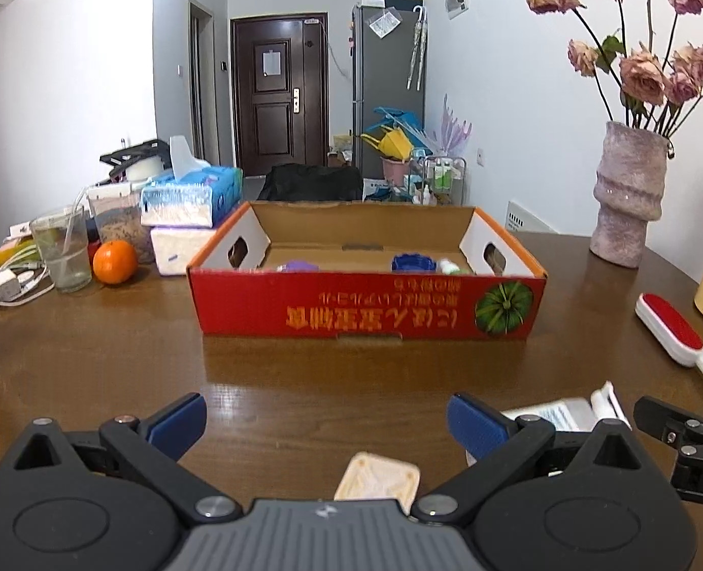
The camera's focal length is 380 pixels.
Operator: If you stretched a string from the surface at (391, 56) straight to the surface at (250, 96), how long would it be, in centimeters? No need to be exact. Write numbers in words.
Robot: Two hundred twenty-seven centimetres.
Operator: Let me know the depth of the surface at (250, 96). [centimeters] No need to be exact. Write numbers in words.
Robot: Four hundred seventeen centimetres.
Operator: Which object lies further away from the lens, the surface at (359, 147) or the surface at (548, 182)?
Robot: The surface at (359, 147).
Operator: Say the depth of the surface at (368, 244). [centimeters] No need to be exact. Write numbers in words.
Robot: Fifty-four centimetres.
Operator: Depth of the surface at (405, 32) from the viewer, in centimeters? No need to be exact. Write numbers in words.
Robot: Two hundred fifty centimetres.
